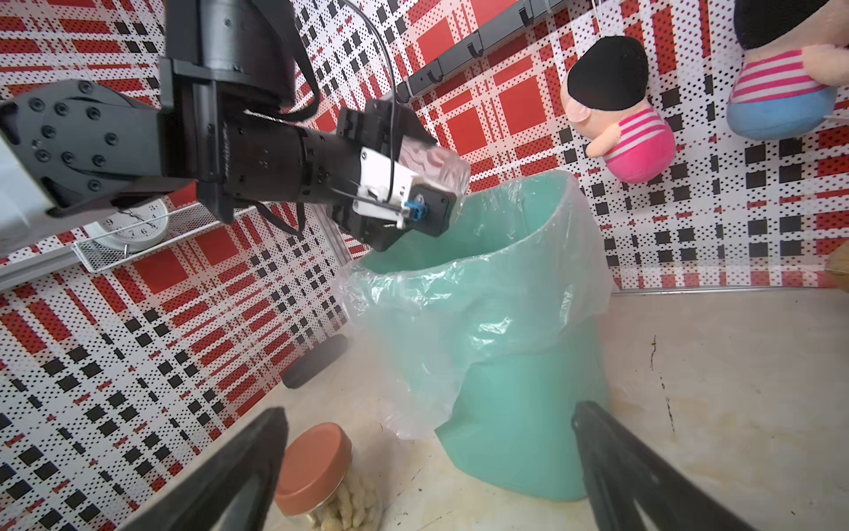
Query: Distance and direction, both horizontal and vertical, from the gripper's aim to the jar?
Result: 10.1 cm left / 23.3 cm down
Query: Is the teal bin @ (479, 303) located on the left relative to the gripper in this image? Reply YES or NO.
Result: NO
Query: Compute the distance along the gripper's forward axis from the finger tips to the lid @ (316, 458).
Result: 12.7 cm
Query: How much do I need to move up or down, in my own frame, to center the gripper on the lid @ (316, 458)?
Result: 22.1 cm down
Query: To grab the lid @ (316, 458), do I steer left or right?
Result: Left
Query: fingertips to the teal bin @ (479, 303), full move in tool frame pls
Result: 3.3 cm right / 2.3 cm down / 10.1 cm forward
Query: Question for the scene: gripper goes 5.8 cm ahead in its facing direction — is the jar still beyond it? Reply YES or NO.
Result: YES
